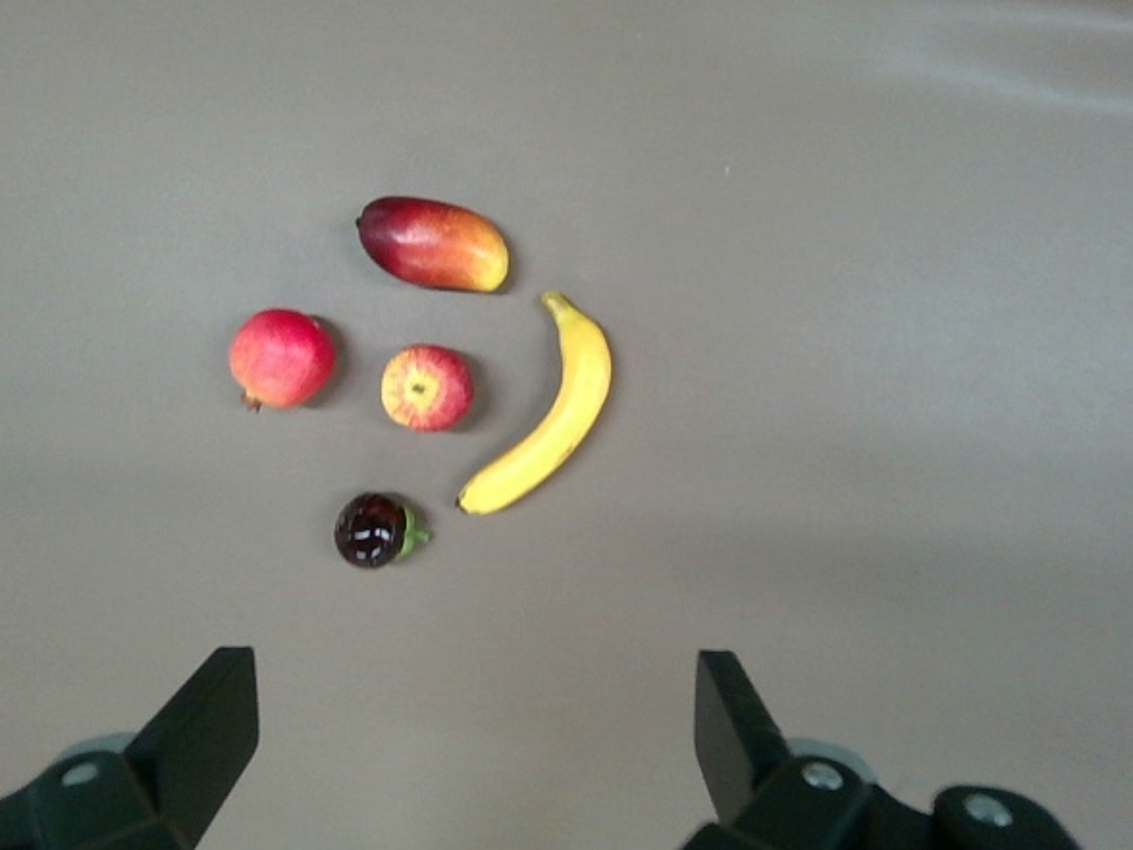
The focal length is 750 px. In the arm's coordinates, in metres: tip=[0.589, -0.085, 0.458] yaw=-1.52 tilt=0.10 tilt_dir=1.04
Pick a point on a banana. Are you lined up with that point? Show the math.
Banana: pixel (519, 471)
Where the gripper would land: (557, 468)
Gap right in the picture: about -0.030 m
Gap up in the picture: about -0.001 m
Picture right, in the arm's axes = (cos(yaw), sin(yaw)) = (cos(-1.52), sin(-1.52)) = (0.051, -0.999)
Picture up, in the arm's axes = (-sin(yaw), cos(yaw)) = (0.999, 0.051)
Move = gap right * picture right + gap up * picture up = -0.030 * (0.051, -0.999) + (-0.001) * (0.999, 0.051) = (-0.003, 0.030) m
Goal = tip + move = (0.589, -0.085) + (-0.003, 0.030) = (0.586, -0.055) m
Distance to move = sqrt((-0.003)^2 + 0.030^2) = 0.030 m
Lined up (within 0.02 m)? 0.030 >= 0.02, so no
